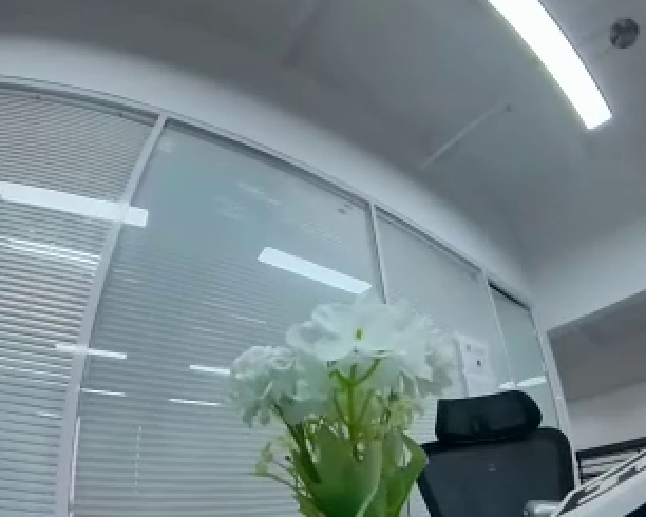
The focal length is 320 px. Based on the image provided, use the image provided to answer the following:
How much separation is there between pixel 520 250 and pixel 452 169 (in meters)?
1.105

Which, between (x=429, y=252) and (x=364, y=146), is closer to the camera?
(x=429, y=252)

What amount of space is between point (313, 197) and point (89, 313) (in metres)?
1.053

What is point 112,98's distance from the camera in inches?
47.29

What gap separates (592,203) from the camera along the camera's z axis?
8.854 ft

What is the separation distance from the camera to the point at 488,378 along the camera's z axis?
155.8 cm

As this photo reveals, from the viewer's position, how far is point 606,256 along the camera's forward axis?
237.6 centimetres

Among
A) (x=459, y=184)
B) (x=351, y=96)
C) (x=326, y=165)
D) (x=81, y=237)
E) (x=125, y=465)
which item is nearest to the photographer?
(x=125, y=465)

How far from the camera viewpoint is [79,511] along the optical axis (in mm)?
441

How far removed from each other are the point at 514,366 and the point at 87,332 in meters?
2.245

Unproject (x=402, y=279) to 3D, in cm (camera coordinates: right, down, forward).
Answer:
(38.3, 9.3, 155.0)

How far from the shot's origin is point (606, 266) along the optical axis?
2331 millimetres

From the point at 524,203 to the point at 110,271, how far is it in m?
3.577

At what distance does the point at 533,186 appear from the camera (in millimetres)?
2986

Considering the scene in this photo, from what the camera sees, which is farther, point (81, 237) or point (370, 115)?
point (370, 115)

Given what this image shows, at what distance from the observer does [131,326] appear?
2.521ft

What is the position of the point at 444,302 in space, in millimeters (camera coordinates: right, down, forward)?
(657, 216, 1673)

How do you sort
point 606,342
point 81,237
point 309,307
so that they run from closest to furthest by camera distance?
point 81,237 < point 309,307 < point 606,342

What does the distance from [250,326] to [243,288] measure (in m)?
0.135

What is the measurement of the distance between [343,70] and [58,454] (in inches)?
105.43

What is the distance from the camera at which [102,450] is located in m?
0.551

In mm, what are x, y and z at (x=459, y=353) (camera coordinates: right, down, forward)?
(703, 454, 1510)

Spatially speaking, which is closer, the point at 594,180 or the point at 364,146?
the point at 364,146
